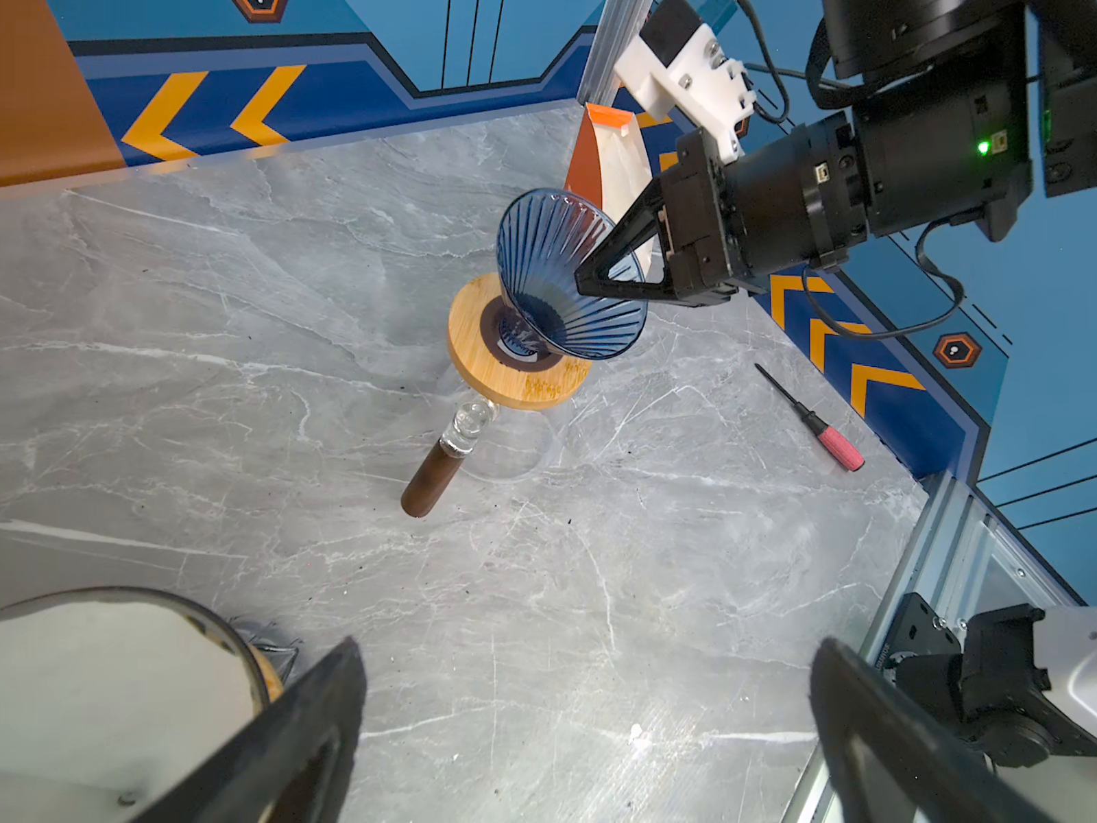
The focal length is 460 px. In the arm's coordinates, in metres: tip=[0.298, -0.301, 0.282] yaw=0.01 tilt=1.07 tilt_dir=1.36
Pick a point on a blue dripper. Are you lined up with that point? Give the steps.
Blue dripper: at (548, 242)
Spot straight below the gripper: (441, 701)
Offset right in the picture ~ 0.008 m
Offset up in the picture ~ 0.214 m
Picture right, in the arm's axes = (cos(yaw), sin(yaw)) = (cos(0.01), sin(0.01)) = (1.000, 0.010)
Picture up, in the arm's axes = (-sin(yaw), cos(yaw)) = (-0.010, 1.000)
Move = offset right * picture right + offset up * picture up = 0.008 * (1.000, 0.010) + 0.214 * (-0.010, 1.000) = (0.006, 0.214) m
New position = tip + move = (0.298, -0.301) + (0.006, 0.214) = (0.304, -0.087) m
Distance to move = sqrt(0.006**2 + 0.214**2) = 0.214 m
Lined up (within 0.02 m)? 0.214 >= 0.02, so no
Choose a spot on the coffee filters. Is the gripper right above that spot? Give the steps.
Coffee filters: at (92, 677)
Spot straight below the gripper: (441, 701)
Offset right in the picture ~ -0.119 m
Offset up in the picture ~ 0.002 m
Picture right, in the arm's axes = (cos(yaw), sin(yaw)) = (cos(0.01), sin(0.01)) = (1.000, 0.010)
Picture up, in the arm's axes = (-sin(yaw), cos(yaw)) = (-0.010, 1.000)
Move = offset right * picture right + offset up * picture up = -0.119 * (1.000, 0.010) + 0.002 * (-0.010, 1.000) = (-0.119, 0.001) m
New position = tip + move = (0.298, -0.301) + (-0.119, 0.001) = (0.179, -0.300) m
Distance to move = sqrt((-0.119)**2 + 0.001**2) = 0.119 m
Lined up (within 0.02 m)? 0.119 >= 0.02, so no
